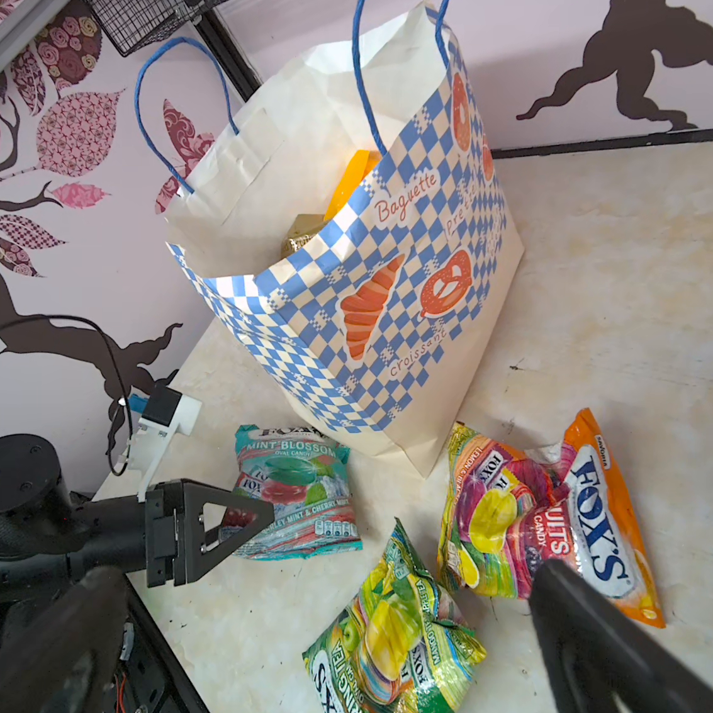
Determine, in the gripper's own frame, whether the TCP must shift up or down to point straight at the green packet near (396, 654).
In the gripper's frame, the vertical direction toward the green packet near (396, 654) is down.
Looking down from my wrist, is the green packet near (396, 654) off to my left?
no
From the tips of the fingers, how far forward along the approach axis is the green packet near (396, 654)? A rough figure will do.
Close to 0.12 meters.
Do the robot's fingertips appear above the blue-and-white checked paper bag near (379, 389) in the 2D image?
No.
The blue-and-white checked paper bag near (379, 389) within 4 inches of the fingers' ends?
no
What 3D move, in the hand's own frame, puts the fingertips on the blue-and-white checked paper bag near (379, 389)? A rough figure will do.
Shift 0.04 meters to the right, 0.09 meters down and 0.21 meters forward.
